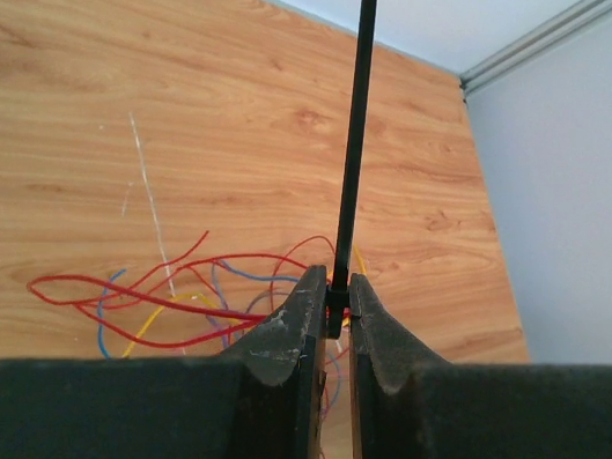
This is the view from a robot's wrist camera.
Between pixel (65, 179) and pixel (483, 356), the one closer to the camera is pixel (65, 179).
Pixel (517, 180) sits 77 centimeters from the camera.
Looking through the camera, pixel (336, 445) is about 43 centimeters away.
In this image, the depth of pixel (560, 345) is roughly 71 centimeters.
